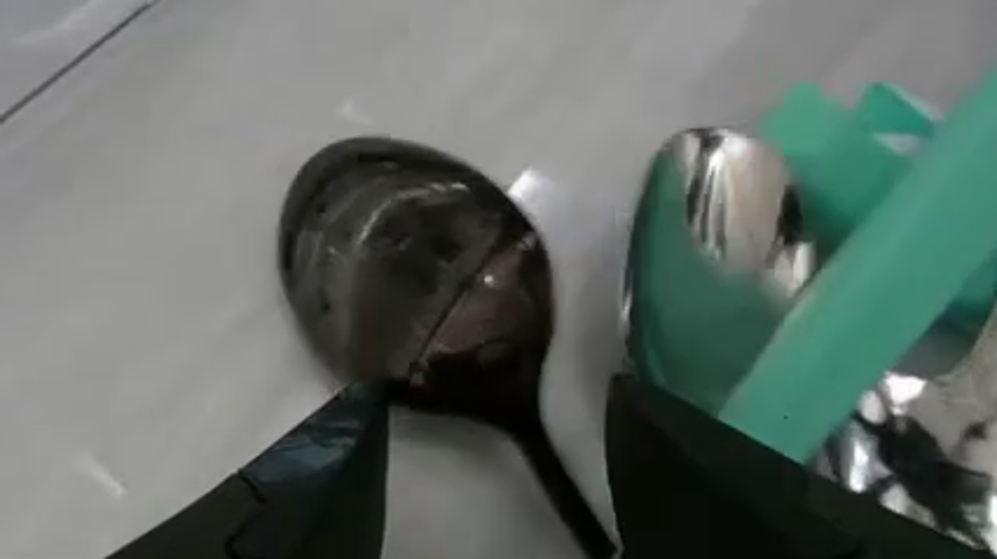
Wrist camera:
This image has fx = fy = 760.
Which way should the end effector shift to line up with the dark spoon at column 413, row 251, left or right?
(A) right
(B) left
(B) left
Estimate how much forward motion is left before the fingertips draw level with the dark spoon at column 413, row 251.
1.0 centimeters
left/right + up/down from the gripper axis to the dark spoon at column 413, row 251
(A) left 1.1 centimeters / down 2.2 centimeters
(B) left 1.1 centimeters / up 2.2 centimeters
(B) left 1.1 centimeters / up 2.2 centimeters
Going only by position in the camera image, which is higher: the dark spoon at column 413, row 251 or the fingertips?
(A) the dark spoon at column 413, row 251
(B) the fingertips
(A) the dark spoon at column 413, row 251
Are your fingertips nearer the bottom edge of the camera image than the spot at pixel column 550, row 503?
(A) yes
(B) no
(B) no
